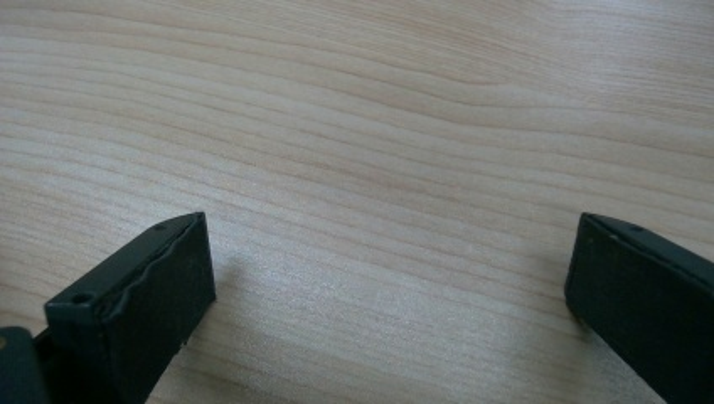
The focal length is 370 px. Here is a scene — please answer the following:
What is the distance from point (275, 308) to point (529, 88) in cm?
10.9

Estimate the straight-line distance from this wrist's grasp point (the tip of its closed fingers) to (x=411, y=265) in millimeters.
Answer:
19

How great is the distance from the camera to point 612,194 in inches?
4.22

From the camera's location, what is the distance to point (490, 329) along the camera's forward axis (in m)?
0.09

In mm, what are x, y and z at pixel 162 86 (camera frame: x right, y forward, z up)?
(-68, 128, 40)

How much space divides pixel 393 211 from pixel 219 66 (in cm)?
8.3

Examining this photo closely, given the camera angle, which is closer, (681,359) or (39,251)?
(681,359)

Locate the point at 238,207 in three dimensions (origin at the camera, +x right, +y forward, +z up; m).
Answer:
(-0.034, 0.106, -0.002)

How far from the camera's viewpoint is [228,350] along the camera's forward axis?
8.9 cm

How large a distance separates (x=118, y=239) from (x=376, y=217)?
73 millimetres

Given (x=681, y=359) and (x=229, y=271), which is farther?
(x=229, y=271)

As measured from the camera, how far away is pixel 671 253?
6.4cm

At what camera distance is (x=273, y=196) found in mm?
108

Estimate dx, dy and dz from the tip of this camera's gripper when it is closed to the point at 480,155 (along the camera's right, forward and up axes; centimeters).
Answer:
(3.0, 0.1, 2.1)

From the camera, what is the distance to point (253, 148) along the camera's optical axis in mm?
115

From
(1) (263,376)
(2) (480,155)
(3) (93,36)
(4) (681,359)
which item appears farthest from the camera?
(3) (93,36)

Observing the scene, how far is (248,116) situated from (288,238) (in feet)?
0.15

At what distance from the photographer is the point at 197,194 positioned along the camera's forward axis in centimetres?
10.8

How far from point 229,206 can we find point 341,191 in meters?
0.03

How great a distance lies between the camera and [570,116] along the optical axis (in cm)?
12.0

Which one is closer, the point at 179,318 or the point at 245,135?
the point at 179,318

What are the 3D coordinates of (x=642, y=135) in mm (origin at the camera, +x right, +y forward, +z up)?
(92, 117, 21)

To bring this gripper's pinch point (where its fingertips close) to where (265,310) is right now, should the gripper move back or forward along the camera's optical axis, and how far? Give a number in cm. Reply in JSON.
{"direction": "back", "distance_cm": 1.9}

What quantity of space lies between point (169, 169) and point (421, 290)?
0.08 metres

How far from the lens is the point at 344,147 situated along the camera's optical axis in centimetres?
11.5

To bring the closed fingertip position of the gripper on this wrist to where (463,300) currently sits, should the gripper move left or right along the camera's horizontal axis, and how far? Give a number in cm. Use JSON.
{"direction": "right", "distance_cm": 1.9}

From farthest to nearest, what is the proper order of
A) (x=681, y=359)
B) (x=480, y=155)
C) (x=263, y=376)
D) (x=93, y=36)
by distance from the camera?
(x=93, y=36) > (x=480, y=155) > (x=263, y=376) > (x=681, y=359)
